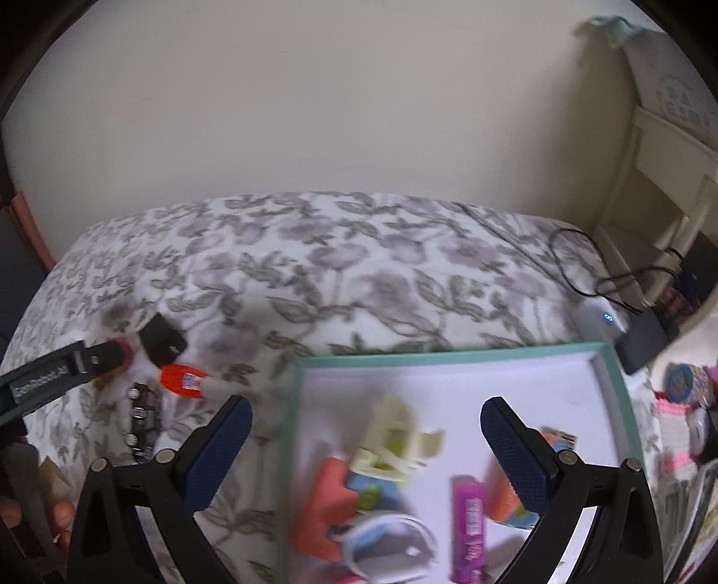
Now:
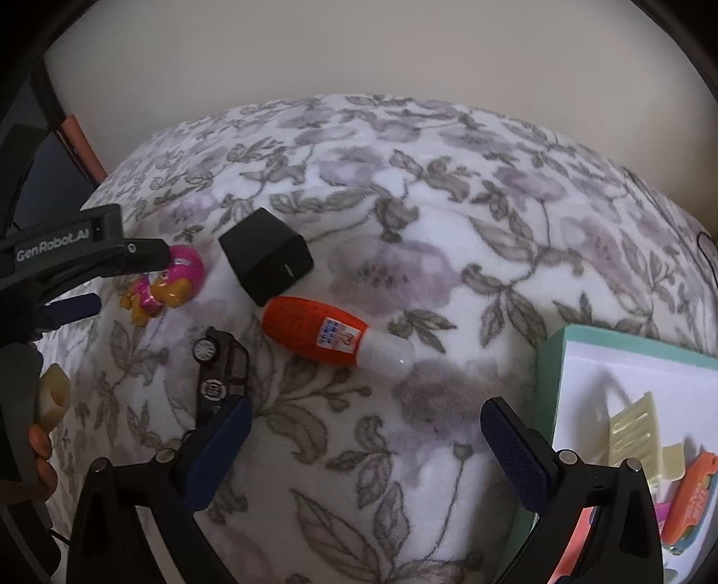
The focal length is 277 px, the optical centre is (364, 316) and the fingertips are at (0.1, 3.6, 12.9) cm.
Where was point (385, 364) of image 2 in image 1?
[218, 396]
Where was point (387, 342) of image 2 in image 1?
[219, 384]
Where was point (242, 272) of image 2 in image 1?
[148, 352]
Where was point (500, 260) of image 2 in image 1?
[290, 324]
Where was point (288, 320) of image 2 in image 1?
[170, 377]
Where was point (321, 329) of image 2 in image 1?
[183, 379]
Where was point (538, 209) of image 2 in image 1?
[333, 276]
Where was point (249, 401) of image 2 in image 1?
[159, 423]
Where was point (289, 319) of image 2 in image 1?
[170, 376]
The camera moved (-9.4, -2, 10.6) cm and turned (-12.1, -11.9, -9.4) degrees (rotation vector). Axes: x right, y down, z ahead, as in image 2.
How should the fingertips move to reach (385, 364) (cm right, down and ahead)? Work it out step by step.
Match in image 1: (218, 396)
Lens distortion: too large to triangulate
Depth ≈ 12.4 cm
Right of the camera = (x - centre x) · depth / focal length = (385 - 364) · 12.4 / 277 = 0.9 cm
Down from the camera = (y - centre y) · depth / focal length = (364 - 316) · 12.4 / 277 = 2.1 cm
Offset = (right, down, depth) - fingertips = (0.9, 2.1, 12.4) - (0.1, 3.6, 12.9) = (0.8, -1.5, -0.5) cm
Between the fingers? maybe
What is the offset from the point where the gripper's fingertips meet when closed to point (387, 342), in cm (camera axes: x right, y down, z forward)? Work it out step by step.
Match in image 1: (219, 384)
Lens distortion: too large to triangulate
Depth ≈ 12.3 cm
Right of the camera = (x - centre x) · depth / focal length = (387 - 364) · 12.3 / 277 = 1.0 cm
Down from the camera = (y - centre y) · depth / focal length = (342 - 316) · 12.3 / 277 = 1.2 cm
Offset = (right, down, depth) - fingertips = (1.0, 1.2, 12.3) - (0.1, 3.6, 12.9) = (0.9, -2.4, -0.6) cm
Between the fingers? no
